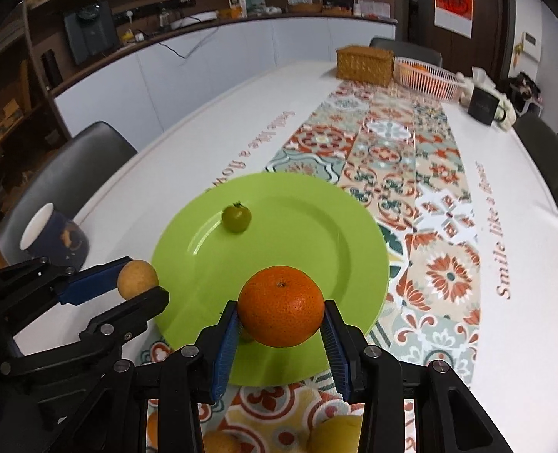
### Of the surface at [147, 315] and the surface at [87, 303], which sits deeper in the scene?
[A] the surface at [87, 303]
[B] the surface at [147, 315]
[A] the surface at [87, 303]

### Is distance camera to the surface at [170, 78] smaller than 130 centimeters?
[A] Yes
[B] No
[A] Yes

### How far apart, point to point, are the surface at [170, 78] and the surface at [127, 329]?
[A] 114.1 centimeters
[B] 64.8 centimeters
[A] 114.1 centimeters

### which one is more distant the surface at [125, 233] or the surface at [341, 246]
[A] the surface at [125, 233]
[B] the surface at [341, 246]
[A] the surface at [125, 233]

